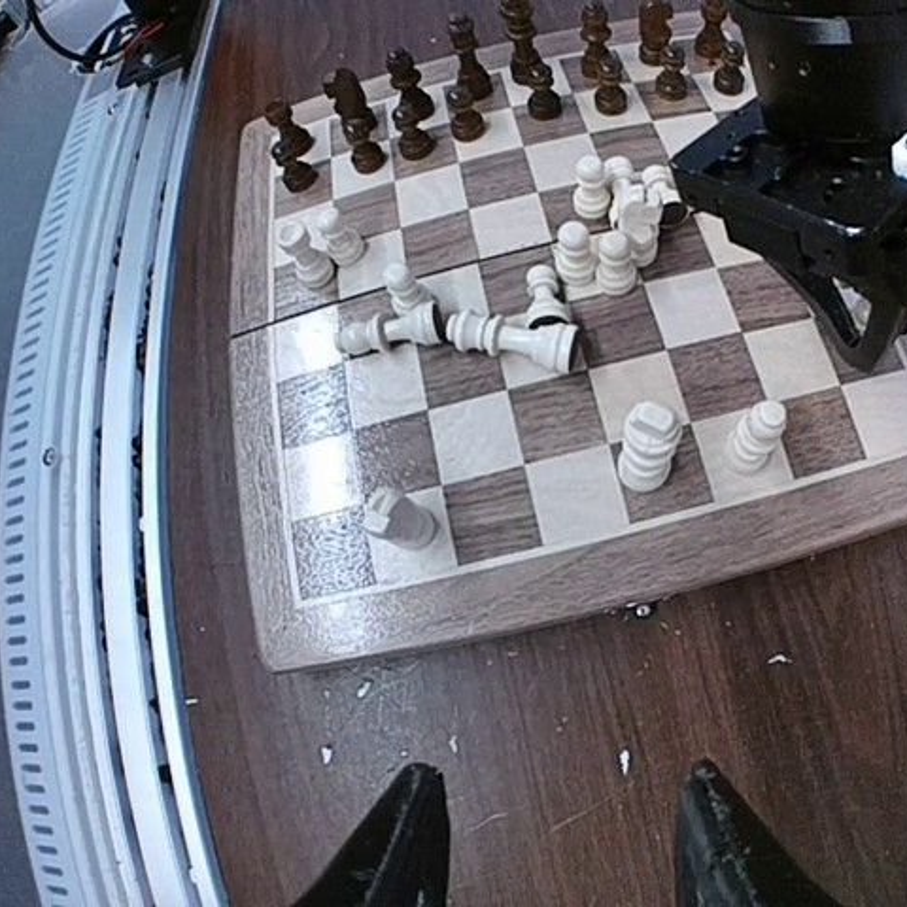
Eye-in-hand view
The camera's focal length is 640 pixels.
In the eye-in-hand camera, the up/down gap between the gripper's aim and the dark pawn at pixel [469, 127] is 5 inches up.
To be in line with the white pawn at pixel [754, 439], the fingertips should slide 3 inches right.
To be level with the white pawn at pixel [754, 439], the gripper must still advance 5 inches.
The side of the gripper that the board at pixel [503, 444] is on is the left.
